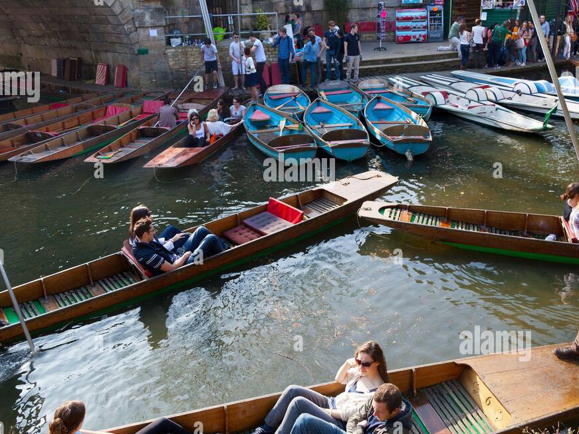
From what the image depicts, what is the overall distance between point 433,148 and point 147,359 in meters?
9.66

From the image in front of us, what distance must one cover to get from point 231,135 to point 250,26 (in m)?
7.49

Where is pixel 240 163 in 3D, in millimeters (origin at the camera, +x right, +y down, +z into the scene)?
(-1144, -1274, 14110)

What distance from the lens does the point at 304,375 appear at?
6815 mm

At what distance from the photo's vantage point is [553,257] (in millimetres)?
8721

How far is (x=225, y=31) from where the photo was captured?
2045cm

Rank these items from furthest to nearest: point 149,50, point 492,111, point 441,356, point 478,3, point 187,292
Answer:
point 478,3
point 149,50
point 492,111
point 187,292
point 441,356

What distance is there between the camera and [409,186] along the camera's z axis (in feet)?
40.3

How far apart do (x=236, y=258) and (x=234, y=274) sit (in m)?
0.24

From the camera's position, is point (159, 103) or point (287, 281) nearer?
point (287, 281)

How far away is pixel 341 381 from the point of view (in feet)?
18.6

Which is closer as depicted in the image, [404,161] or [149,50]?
[404,161]

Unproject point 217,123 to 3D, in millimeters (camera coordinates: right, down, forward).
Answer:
(-1722, -2217, 14205)

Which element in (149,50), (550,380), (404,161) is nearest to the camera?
(550,380)

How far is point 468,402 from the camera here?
5.84m

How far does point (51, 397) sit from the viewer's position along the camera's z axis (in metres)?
6.67

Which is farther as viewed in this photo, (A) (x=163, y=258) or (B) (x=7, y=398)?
(A) (x=163, y=258)

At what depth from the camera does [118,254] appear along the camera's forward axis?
28.2 feet

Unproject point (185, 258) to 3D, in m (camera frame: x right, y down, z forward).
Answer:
(-1.47, 0.59, 8.46)

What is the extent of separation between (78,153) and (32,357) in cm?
818

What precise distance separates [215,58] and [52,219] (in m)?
8.56

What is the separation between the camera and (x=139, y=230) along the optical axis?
7.97 metres

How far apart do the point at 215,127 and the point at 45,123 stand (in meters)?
5.03
